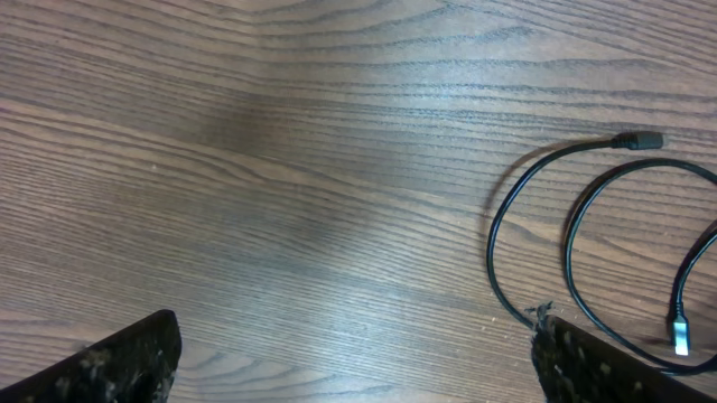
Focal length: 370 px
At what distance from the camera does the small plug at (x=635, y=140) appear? 24.5 centimetres
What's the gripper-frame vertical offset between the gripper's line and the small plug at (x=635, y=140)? Up: 0.2 centimetres
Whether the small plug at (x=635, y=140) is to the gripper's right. Yes
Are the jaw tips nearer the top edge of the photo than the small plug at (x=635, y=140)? No
